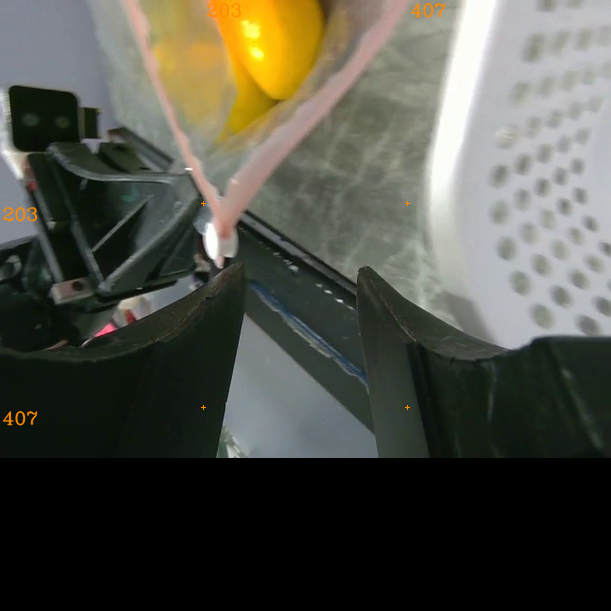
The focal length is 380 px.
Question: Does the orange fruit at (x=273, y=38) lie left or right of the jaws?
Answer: left

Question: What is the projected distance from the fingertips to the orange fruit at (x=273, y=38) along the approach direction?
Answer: 12.4 cm

